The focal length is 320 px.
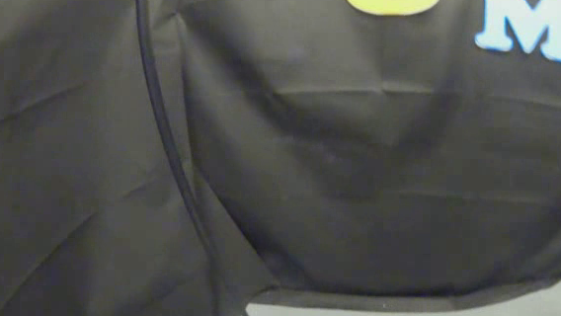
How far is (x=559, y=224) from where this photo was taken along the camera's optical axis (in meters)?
0.791

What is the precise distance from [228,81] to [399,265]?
37.59 inches

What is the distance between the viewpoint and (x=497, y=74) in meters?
0.707

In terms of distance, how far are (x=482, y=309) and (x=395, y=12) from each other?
1292mm

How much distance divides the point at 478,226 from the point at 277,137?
75.6 cm

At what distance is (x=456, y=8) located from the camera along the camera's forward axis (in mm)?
687

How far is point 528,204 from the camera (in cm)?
80.4

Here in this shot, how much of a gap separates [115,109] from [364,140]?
0.741 metres

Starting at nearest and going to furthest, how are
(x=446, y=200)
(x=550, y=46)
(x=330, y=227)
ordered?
(x=550, y=46) < (x=446, y=200) < (x=330, y=227)

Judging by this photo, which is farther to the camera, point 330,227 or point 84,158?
point 330,227

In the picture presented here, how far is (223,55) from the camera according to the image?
3.106 ft

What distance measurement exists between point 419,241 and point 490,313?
20.36 inches

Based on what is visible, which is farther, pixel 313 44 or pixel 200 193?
pixel 200 193

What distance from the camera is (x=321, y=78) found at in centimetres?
88.1

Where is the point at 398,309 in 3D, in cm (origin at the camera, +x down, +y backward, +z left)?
(69.3, -107.1, -46.4)

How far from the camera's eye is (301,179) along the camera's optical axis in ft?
3.344

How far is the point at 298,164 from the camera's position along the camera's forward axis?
100.2 centimetres

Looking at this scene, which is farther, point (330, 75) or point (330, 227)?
point (330, 227)

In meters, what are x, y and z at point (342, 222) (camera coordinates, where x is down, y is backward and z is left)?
(0.251, -1.044, -0.210)

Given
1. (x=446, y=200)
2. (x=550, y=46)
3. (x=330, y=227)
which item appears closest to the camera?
(x=550, y=46)

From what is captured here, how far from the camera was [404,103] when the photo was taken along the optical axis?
83.4 centimetres

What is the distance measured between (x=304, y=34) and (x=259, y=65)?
0.170 m

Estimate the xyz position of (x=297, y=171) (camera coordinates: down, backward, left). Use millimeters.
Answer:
(48, -1012, -55)
